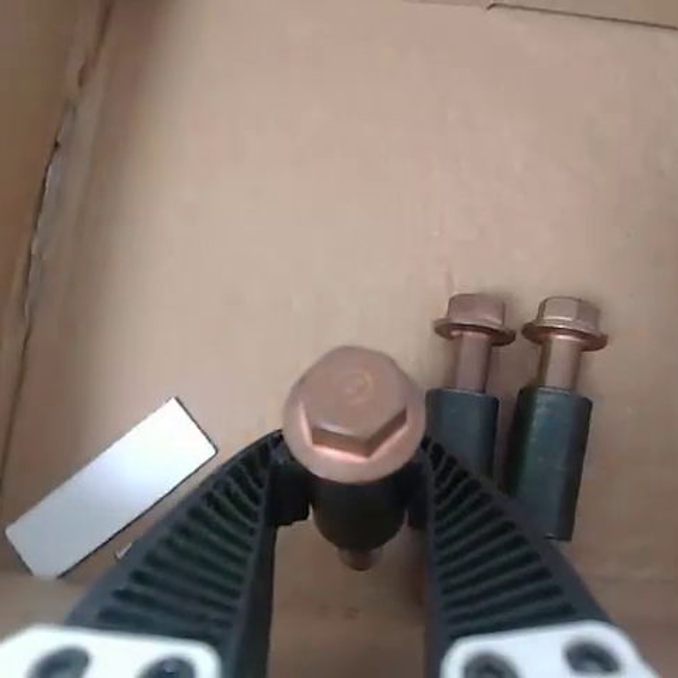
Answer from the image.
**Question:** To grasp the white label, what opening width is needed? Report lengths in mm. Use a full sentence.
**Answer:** For the white label, the width is 19 mm.

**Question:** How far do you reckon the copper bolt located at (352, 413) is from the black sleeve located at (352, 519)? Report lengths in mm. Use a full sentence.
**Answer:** The copper bolt and the black sleeve sit about 29 mm from each other.

